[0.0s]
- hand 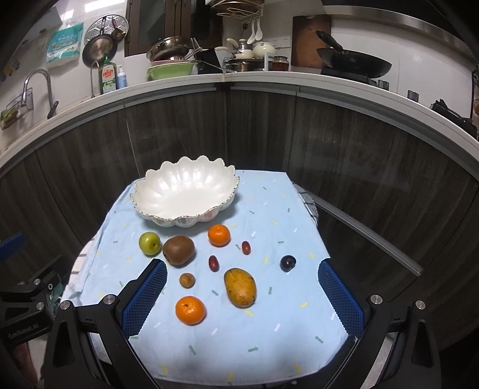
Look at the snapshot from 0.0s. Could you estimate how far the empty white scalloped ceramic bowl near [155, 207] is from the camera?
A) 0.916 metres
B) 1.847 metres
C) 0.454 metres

C

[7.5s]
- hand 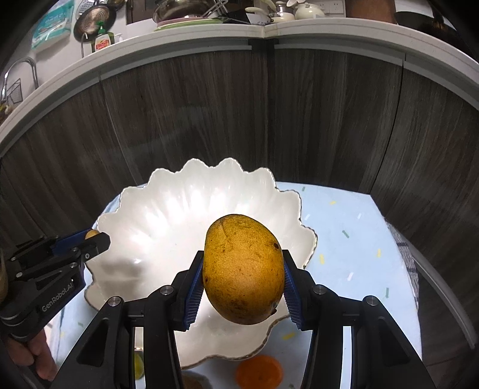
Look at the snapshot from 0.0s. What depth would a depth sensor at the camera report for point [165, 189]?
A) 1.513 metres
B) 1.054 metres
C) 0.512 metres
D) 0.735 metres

C

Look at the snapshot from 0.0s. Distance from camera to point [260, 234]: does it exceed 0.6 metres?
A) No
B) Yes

A

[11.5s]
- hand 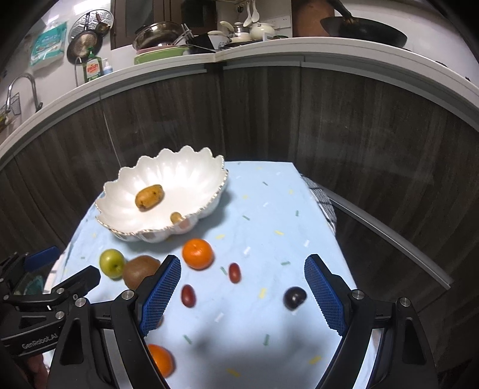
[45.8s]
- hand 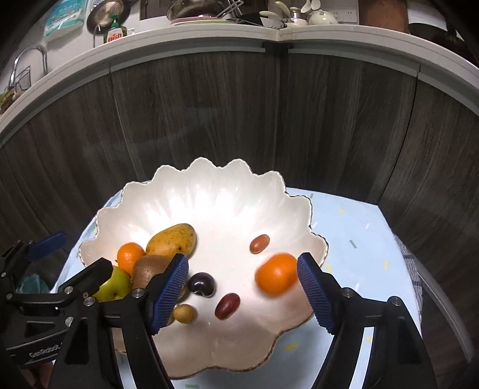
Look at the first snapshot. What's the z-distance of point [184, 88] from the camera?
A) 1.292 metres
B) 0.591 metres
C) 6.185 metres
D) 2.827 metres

B

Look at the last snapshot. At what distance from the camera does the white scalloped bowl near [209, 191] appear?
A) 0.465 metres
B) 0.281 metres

B

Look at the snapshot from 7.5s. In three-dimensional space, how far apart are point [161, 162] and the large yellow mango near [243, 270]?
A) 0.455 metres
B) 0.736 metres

A

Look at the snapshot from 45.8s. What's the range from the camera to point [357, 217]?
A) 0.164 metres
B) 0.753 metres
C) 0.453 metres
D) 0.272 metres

D

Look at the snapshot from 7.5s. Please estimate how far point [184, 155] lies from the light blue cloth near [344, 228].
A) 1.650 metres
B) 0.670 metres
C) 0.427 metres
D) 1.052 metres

C

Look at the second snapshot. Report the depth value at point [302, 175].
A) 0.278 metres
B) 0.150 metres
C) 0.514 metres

C

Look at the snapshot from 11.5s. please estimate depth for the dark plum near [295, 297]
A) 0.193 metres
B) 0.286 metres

A

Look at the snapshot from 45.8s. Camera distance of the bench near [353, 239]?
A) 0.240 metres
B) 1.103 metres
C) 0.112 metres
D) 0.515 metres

A

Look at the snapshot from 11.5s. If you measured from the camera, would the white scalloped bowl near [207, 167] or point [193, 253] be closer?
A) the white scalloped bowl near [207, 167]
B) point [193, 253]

B

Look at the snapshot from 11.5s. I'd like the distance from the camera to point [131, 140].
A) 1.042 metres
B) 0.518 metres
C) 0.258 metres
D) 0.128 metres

B

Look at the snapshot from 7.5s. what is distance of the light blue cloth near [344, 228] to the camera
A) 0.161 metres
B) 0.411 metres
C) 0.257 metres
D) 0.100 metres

C

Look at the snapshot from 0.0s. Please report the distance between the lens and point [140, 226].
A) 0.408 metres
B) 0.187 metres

A

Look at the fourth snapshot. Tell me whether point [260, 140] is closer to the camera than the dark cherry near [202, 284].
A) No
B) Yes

A

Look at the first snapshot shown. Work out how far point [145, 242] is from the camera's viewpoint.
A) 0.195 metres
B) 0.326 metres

B

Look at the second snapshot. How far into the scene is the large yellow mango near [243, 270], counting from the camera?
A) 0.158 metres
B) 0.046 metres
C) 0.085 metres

C

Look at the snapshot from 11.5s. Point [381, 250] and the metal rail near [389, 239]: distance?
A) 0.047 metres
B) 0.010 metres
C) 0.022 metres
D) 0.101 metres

A

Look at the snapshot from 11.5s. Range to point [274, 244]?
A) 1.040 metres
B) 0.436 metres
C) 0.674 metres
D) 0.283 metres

D

